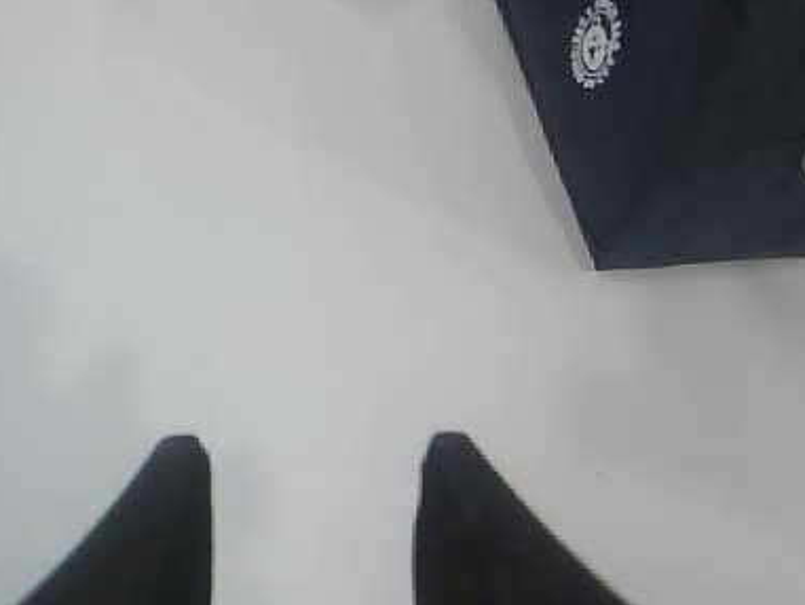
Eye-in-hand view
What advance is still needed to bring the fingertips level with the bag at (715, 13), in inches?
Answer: approximately 8.9 in
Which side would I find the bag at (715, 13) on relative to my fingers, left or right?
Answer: right
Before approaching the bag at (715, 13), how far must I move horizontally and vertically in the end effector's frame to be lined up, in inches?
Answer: 5.0 in to the right, 0.8 in up
